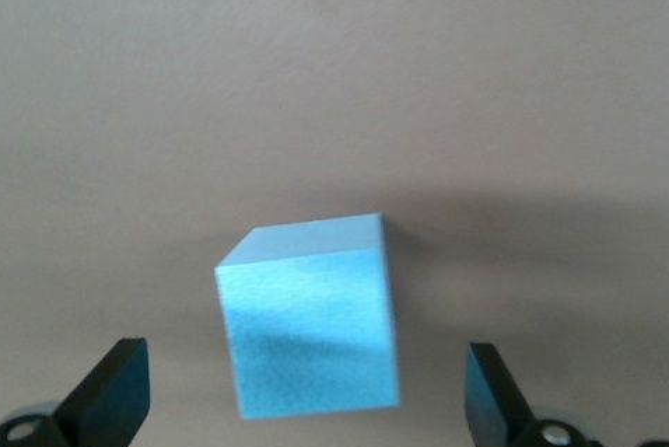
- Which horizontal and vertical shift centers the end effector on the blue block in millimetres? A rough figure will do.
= 3 left / 9 up
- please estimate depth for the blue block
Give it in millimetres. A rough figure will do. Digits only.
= 183
